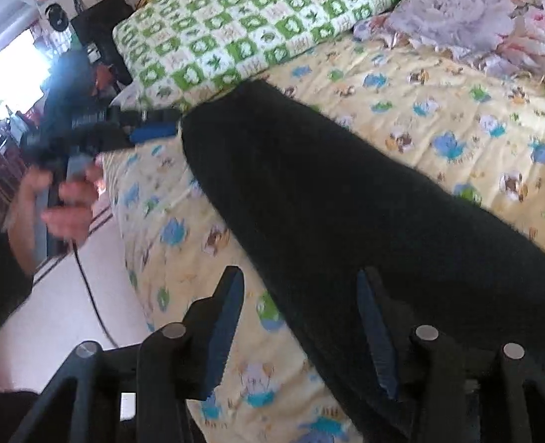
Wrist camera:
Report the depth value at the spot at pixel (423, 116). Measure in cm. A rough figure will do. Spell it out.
Twenty-eight centimetres
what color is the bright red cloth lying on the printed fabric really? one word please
black
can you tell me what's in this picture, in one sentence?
a dark piece of cloth is spread out on pale yellow fabric with a small colorful print, with black gripper jaws at the bottom and a hand holding a black device on the left.
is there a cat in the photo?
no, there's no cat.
